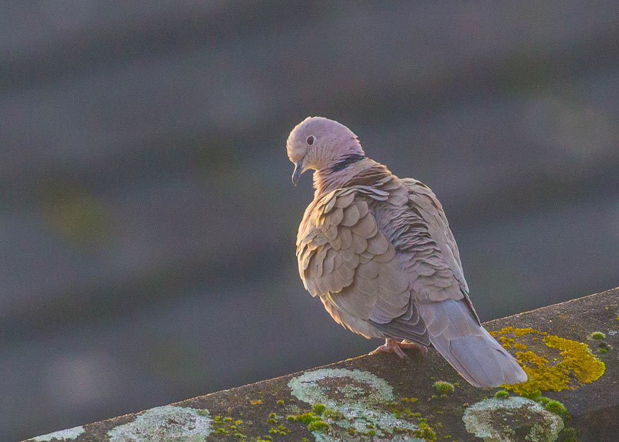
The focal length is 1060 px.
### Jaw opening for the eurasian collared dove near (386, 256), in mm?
roughly 115 millimetres

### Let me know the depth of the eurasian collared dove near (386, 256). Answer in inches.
About 31.4 inches.

